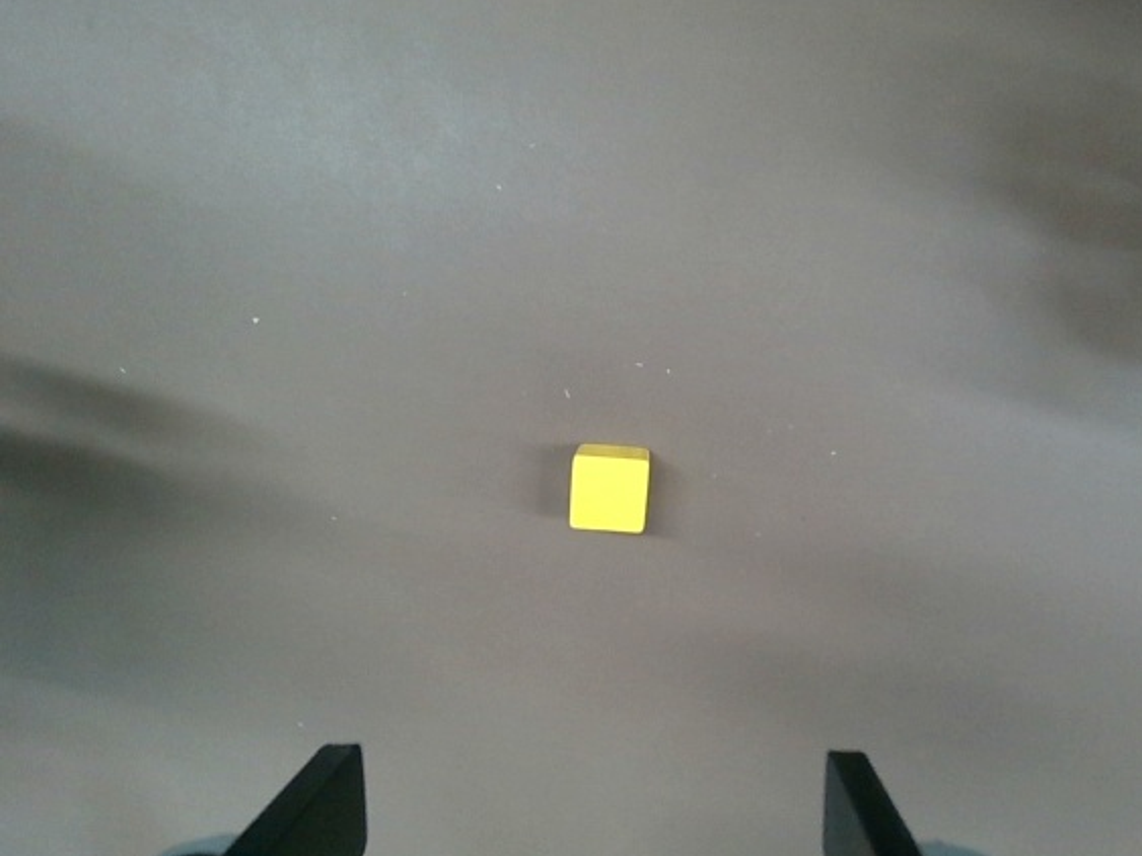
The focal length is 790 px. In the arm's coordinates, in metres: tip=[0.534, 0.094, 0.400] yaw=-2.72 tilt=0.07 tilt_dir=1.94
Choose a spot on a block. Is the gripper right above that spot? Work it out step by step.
Block: at (609, 489)
Spot straight below the gripper: (634, 473)
Offset right in the image ≈ -0.016 m
Offset up in the image ≈ -0.011 m
Image right, in the arm's axes = (cos(yaw), sin(yaw)) = (cos(-2.72), sin(-2.72)) = (-0.912, -0.409)
Image up, in the arm's axes = (-sin(yaw), cos(yaw)) = (0.409, -0.912)
Move = offset right × image right + offset up × image up = -0.016 × (-0.912, -0.409) + (-0.011) × (0.409, -0.912) = (0.010, 0.017) m
Goal = tip + move = (0.534, 0.094) + (0.010, 0.017) = (0.544, 0.111) m
Distance to move = √(0.010² + 0.017²) = 0.01972 m
Lined up (within 0.02 m)? 0.01972 < 0.02, so yes
